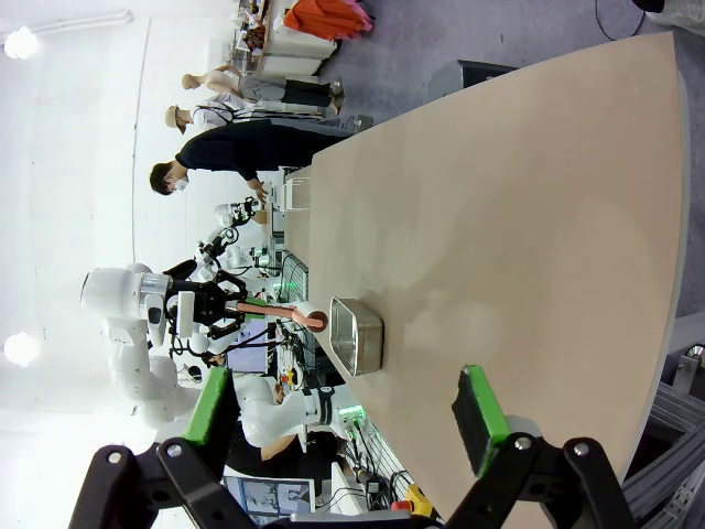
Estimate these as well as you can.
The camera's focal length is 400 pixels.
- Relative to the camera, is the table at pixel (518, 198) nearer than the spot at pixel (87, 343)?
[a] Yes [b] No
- a
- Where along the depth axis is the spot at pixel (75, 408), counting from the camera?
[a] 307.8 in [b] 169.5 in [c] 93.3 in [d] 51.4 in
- b
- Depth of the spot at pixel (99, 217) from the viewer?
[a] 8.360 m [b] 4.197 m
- b
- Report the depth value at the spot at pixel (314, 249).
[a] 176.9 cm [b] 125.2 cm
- b
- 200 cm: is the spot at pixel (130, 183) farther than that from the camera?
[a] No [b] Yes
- b
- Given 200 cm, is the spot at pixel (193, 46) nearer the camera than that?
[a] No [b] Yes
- a
